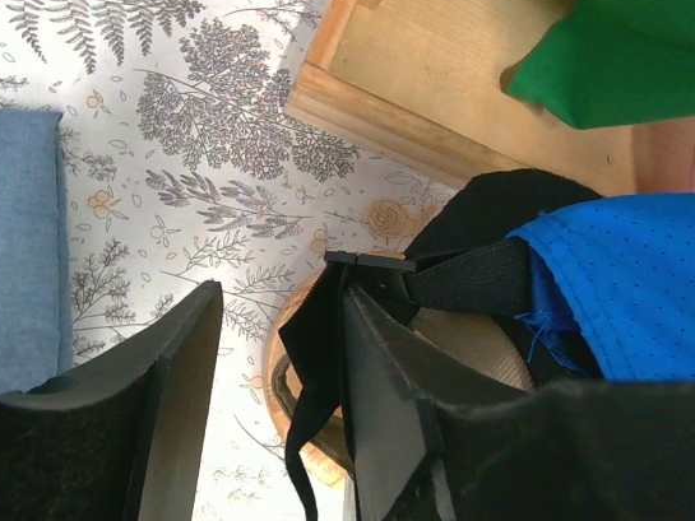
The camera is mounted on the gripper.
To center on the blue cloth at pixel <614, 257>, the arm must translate right.
